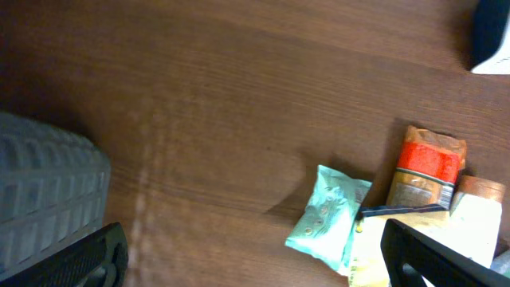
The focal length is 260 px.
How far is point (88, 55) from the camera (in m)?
0.371
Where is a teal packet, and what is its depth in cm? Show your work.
Location: (323, 231)
Edges: (316, 257), (345, 175)
Apparent size = √((345 - 316)² + (257 - 175)²) = 87 px
Actual size ≈ 11.5 cm
Depth = focal length × actual size / apparent size = 260 × 11.5 / 87 = 34.4 cm
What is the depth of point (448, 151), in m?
0.364
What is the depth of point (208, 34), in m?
0.384
